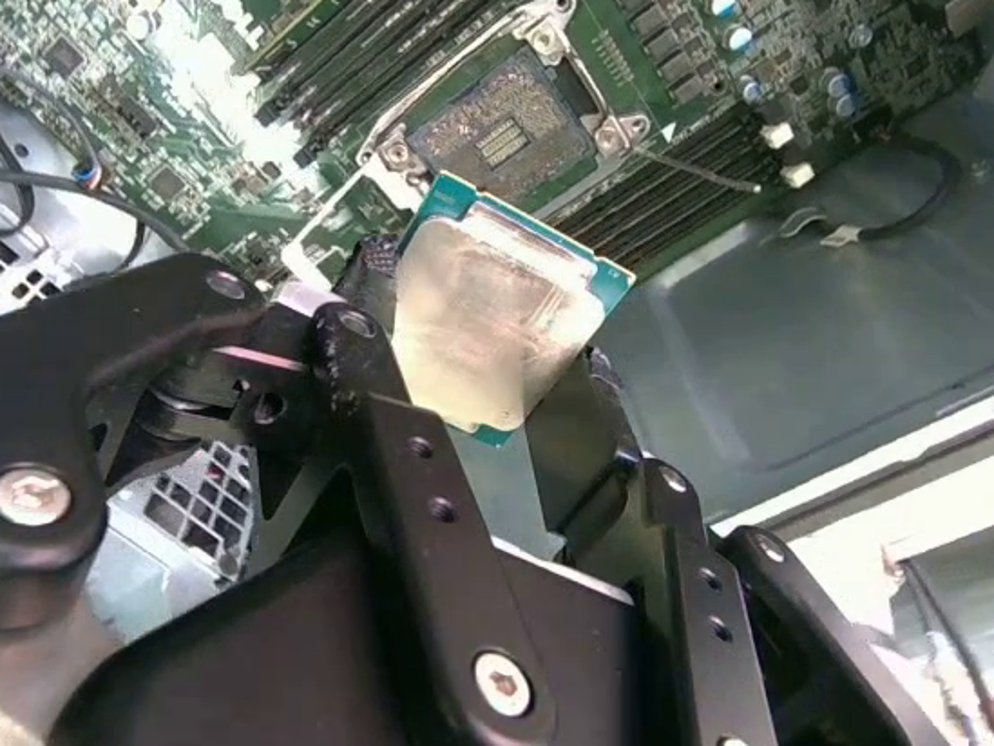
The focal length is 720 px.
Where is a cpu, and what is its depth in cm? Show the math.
Position in the image: (489, 325)
Edges: (395, 266), (568, 363)
Size in the image = sqrt((568 - 395)^2 + (363 - 266)^2) = 198 px
Real size ≈ 4.2 cm
Depth = focal length * real size / size in the image = 720 * 4.2 / 198 = 15.3 cm
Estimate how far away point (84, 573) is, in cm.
6.2
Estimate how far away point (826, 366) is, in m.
0.232
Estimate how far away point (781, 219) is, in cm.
29.6
